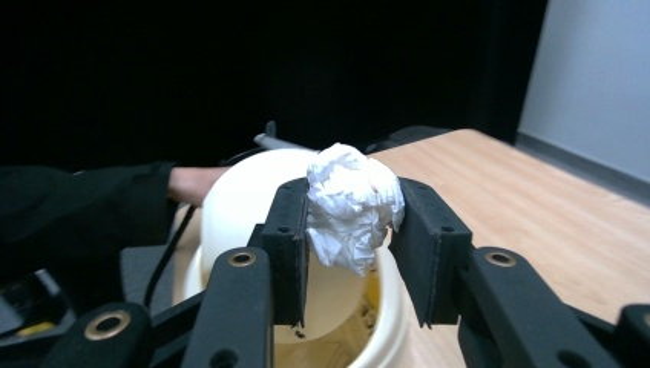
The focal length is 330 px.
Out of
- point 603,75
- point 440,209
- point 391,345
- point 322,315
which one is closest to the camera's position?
point 440,209

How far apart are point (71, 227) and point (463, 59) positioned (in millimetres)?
1485

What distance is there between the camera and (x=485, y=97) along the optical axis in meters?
1.515

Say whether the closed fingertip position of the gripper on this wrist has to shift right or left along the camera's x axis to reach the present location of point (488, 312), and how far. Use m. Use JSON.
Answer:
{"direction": "right", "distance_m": 0.021}

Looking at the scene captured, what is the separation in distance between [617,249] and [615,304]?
0.089 meters

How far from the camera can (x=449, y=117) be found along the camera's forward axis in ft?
5.001

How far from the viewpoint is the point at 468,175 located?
54.9 centimetres

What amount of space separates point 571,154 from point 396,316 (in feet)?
5.645

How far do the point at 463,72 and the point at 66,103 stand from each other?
4.661 feet

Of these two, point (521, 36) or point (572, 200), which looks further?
point (521, 36)

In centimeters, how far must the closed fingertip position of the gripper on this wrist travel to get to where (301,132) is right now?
112.0

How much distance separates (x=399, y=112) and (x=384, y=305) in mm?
1303

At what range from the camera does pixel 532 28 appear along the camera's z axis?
1346 mm

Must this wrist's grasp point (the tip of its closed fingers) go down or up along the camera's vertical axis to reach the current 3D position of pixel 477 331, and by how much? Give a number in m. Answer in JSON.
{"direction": "down", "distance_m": 0.022}

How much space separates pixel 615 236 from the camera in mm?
396

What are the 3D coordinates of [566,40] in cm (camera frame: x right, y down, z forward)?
(101.4, -60.3, 137.8)

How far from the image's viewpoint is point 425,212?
8.3cm

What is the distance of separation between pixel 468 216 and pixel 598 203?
7.00 inches

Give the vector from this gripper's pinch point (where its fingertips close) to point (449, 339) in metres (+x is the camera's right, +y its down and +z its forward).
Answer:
(0.110, 0.137, 0.199)

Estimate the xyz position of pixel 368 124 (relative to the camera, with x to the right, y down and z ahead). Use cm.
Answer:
(18.2, -24.1, 134.3)

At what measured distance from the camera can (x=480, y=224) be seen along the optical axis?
0.443 m

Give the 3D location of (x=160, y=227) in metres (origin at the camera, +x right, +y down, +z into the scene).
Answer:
(-0.185, 0.048, 0.375)

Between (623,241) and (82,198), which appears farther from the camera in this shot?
(623,241)

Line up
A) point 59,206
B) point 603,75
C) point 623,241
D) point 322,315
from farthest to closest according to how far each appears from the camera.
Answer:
1. point 603,75
2. point 623,241
3. point 59,206
4. point 322,315

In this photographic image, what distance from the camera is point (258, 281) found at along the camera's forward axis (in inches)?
2.43

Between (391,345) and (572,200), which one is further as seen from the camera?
(572,200)

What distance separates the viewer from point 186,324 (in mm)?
66
